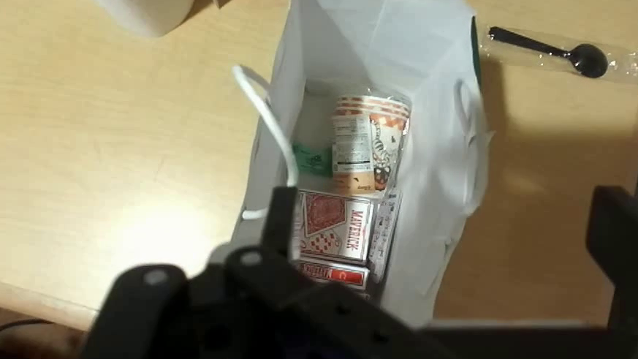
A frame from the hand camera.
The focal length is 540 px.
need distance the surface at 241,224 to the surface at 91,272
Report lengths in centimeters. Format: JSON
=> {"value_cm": 31.5}
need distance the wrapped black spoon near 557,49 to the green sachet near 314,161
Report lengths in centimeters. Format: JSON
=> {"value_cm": 30.5}
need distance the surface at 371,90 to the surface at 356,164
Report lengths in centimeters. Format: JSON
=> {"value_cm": 7.3}
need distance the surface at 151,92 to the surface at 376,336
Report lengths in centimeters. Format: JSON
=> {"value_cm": 52.3}
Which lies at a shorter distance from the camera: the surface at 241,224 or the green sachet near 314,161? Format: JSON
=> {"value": "surface at 241,224"}
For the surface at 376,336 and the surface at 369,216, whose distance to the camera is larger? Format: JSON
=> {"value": "surface at 369,216"}
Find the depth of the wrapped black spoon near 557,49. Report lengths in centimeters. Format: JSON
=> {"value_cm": 57.9}
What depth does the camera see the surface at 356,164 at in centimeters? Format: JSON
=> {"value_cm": 50.8}
